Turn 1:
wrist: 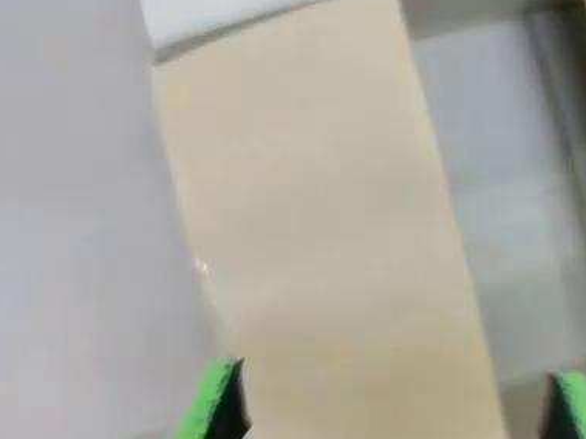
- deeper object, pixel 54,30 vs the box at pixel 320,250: Pixel 54,30
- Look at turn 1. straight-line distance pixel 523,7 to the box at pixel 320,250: 0.212 meters
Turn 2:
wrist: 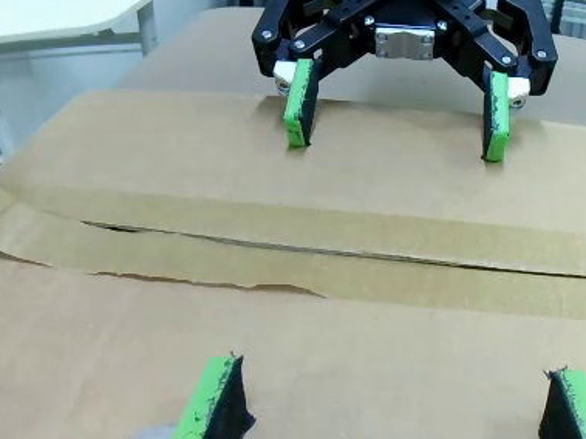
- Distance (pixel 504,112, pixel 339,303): 0.122 meters
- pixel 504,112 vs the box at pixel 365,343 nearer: The box at pixel 365,343
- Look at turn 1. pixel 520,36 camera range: 0.339 meters
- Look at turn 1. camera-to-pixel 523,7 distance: 0.321 meters
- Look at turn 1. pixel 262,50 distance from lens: 0.253 meters
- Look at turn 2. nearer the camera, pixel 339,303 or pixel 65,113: Pixel 339,303
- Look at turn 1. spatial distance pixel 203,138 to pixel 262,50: 0.049 meters
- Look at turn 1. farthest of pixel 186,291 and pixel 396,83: Pixel 186,291
